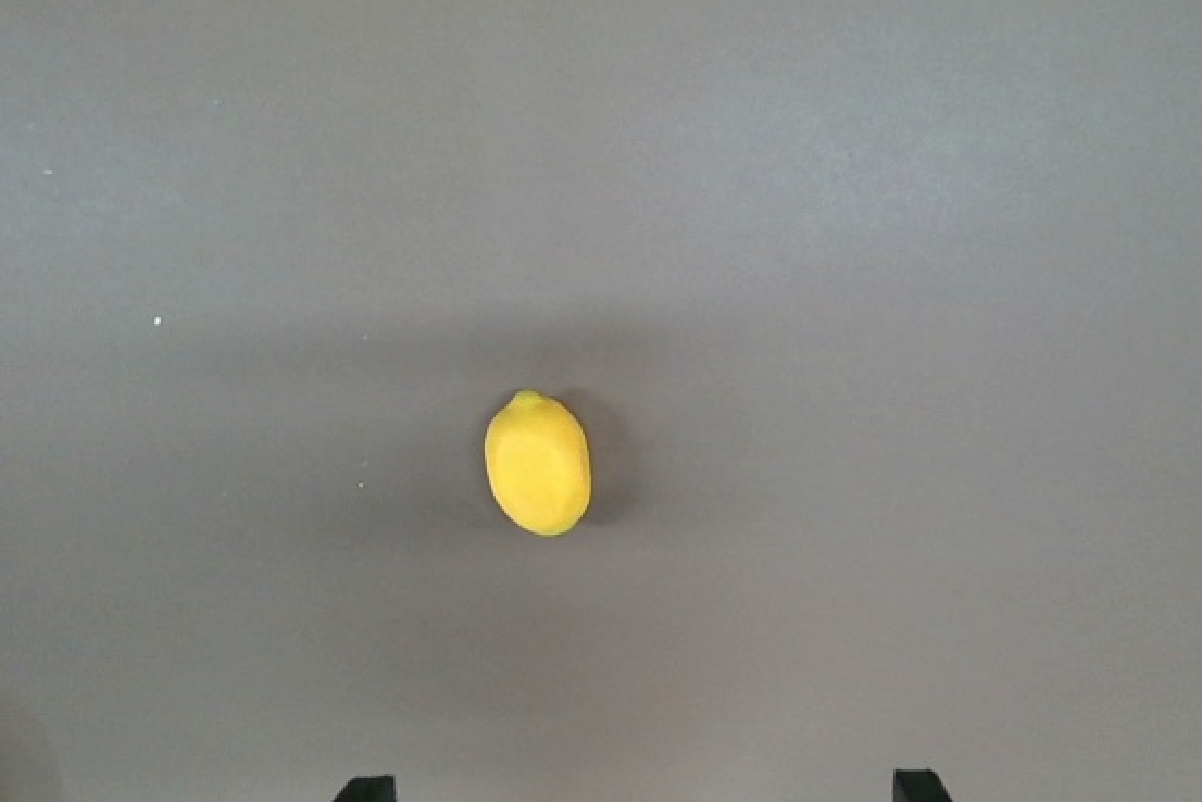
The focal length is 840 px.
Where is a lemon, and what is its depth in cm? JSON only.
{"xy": [533, 446], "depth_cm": 49.2}
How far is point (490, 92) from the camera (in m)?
0.488
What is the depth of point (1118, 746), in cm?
60.7
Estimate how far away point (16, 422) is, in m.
0.548
